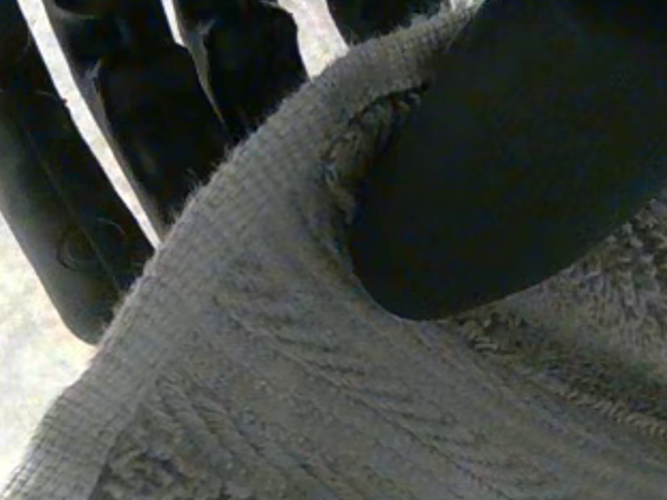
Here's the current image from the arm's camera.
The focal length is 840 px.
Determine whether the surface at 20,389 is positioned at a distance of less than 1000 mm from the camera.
Yes.
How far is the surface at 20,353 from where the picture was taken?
609 mm, roughly.
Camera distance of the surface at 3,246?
604 mm or so.
